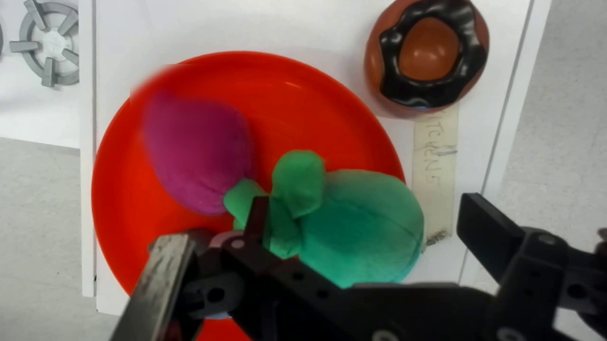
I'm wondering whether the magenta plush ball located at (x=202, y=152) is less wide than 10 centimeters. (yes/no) Yes.
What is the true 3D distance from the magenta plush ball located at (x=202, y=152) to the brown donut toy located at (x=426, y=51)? 12.1 centimeters.
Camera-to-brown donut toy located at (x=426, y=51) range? 17.1 centimeters.
